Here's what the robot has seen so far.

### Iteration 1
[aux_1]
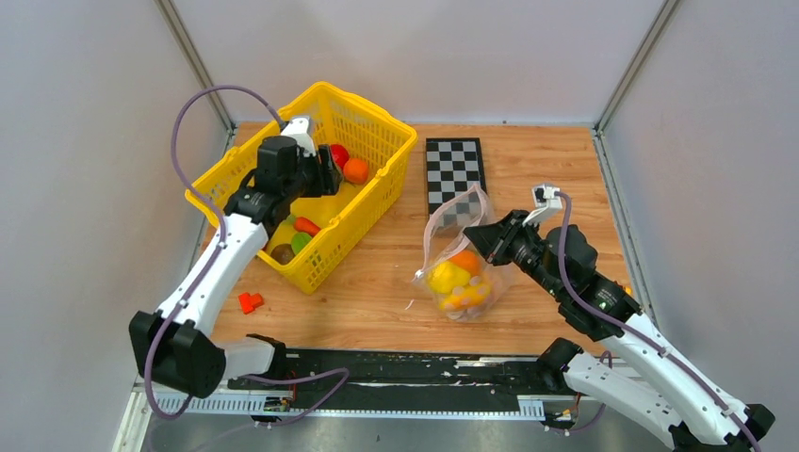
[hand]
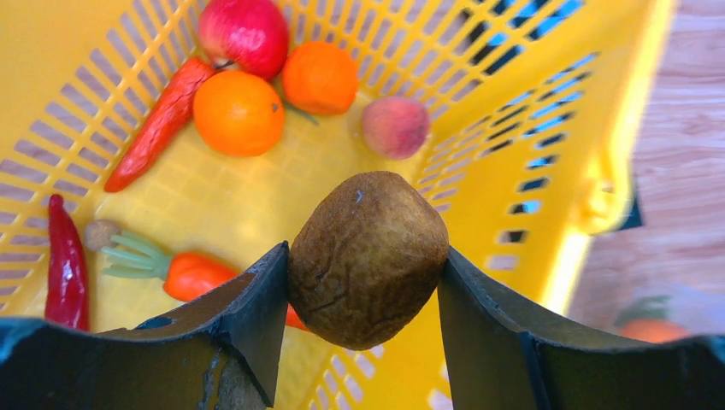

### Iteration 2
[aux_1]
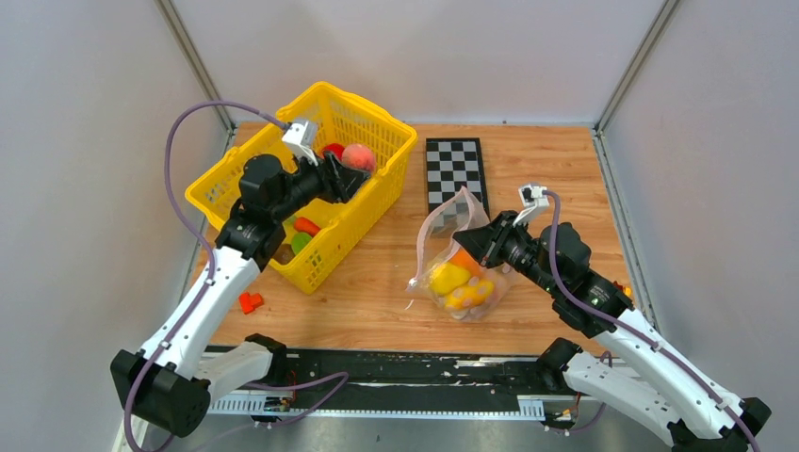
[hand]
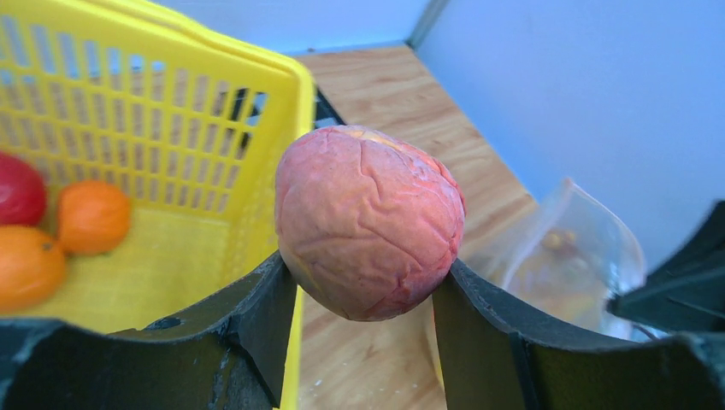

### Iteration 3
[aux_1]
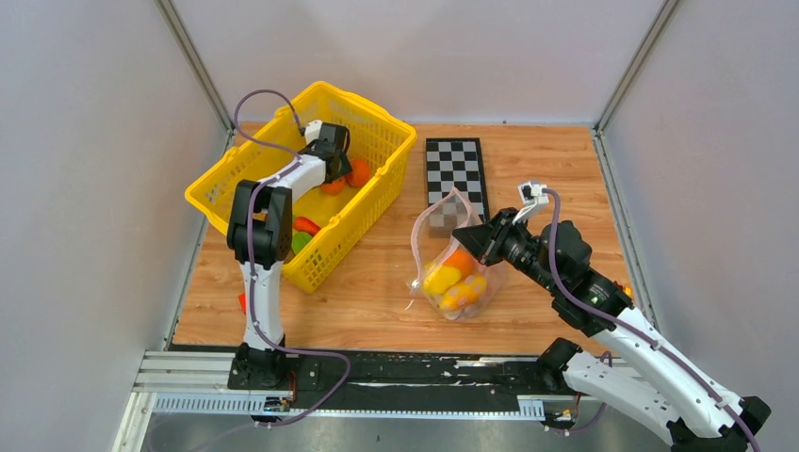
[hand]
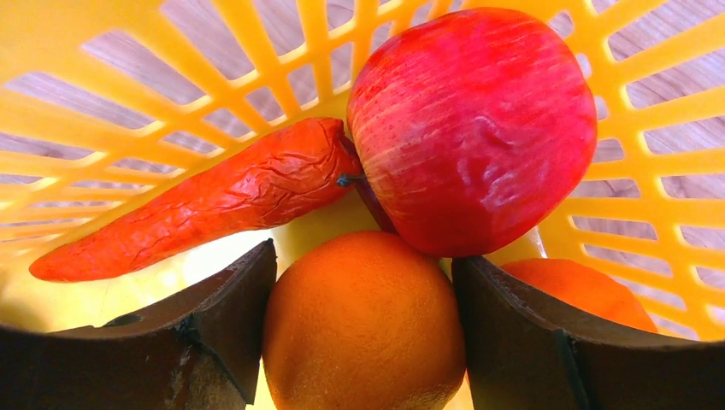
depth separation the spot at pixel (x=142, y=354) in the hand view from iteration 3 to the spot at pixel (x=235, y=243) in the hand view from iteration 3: 121 millimeters
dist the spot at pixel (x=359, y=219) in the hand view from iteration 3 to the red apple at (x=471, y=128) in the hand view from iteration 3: 87 millimeters
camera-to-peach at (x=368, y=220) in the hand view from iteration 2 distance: 100 millimeters
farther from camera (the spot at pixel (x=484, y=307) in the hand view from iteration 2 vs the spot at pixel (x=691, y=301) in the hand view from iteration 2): the spot at pixel (x=691, y=301) in the hand view from iteration 2
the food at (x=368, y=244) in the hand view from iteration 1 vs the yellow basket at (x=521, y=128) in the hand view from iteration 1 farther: the yellow basket
